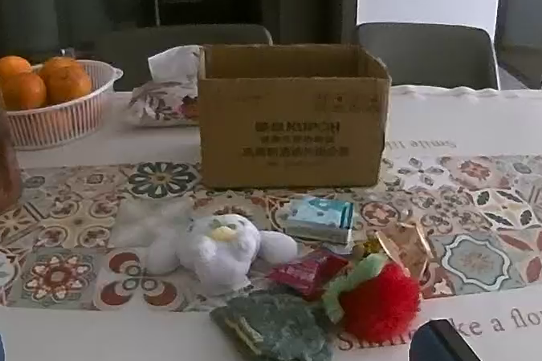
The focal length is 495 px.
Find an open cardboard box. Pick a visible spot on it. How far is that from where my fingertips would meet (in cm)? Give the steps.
Where the fingertips would meet: pixel (206, 312), depth ≈ 13.1 cm
Open cardboard box: pixel (293, 116), depth ≈ 55.2 cm
Forward = object depth - fingertip depth = 55.2 - 13.1 = 42.1 cm
Right of the fingertips ≈ 9.9 cm
Down from the fingertips ≈ -11.1 cm
Distance = √(forward² + right² + down²) = √(42.1² + 9.9² + (-11.1)²) = 44.7 cm
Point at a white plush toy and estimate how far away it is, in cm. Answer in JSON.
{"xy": [217, 250], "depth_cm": 48.6}
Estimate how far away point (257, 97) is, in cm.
54.2
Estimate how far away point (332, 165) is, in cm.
58.9
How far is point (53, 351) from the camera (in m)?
0.433
